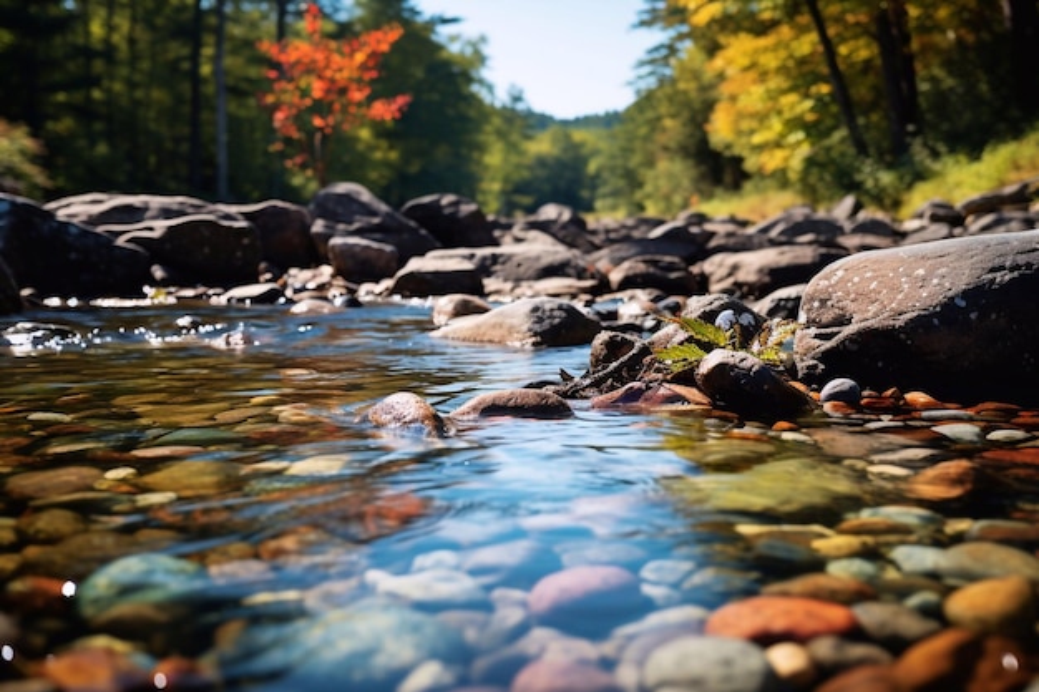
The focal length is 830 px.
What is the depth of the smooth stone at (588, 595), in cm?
163.3
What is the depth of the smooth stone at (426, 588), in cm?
168.2
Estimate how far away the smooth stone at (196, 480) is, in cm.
245.5
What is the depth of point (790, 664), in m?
1.36
